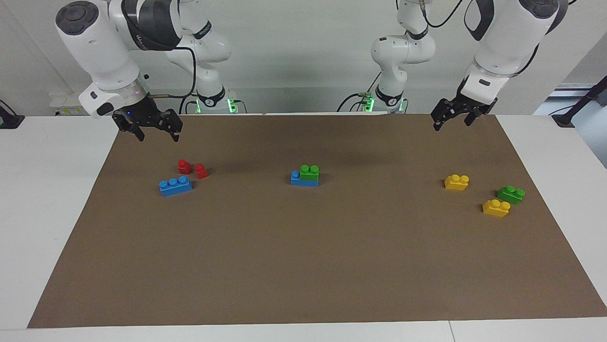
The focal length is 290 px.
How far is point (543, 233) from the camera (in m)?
0.952
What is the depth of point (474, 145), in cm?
116.2
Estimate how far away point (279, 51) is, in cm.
168.7
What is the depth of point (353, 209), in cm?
98.8
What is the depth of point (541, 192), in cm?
104.4
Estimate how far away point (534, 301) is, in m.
0.829
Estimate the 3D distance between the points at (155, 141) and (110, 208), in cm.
30.5
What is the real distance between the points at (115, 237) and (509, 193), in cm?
130.4
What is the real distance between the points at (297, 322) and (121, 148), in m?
0.902
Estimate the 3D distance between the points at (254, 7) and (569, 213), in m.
1.598
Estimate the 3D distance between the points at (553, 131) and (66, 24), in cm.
162.7
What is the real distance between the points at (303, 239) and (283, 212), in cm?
11.5
